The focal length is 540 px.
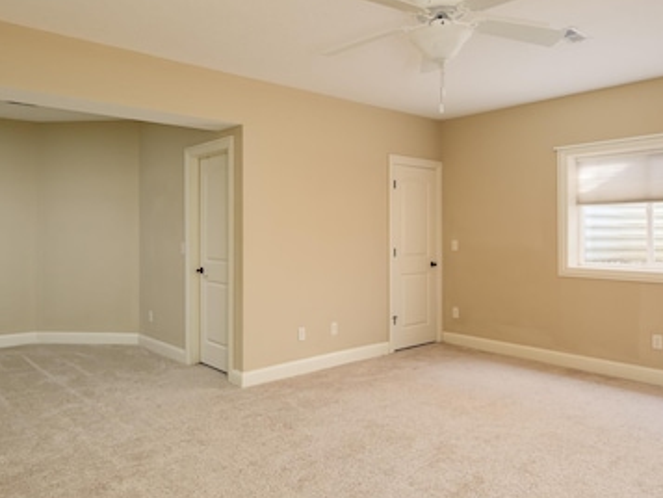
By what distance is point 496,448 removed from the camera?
328 cm

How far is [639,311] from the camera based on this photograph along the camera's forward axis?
496 cm

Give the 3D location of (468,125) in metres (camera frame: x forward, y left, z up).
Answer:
(6.34, -1.56, 1.39)

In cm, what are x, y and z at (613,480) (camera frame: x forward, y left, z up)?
(287, -152, -125)

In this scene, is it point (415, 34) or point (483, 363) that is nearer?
point (415, 34)

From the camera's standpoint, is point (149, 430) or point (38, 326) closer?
point (149, 430)

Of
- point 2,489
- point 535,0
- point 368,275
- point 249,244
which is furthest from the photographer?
point 368,275

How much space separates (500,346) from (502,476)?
3.22 meters

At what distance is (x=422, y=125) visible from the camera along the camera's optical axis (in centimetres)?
643

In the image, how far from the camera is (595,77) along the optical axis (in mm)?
4846

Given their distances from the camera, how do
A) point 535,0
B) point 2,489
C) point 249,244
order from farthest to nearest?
point 249,244 → point 535,0 → point 2,489

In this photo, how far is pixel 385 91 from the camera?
5.27m

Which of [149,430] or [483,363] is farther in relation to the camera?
[483,363]

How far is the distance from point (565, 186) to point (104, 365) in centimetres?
494

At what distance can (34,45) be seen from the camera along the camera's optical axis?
3585 millimetres

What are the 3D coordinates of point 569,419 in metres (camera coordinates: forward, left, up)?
(3.84, -1.70, -1.23)

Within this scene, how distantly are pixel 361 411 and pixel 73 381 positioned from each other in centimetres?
263

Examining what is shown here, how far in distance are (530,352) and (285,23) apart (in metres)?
4.10

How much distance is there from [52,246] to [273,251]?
3.18 meters

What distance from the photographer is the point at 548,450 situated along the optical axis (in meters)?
3.26

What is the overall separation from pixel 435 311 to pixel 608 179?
233cm

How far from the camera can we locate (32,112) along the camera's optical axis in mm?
5787

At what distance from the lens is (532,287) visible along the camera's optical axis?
18.8 ft
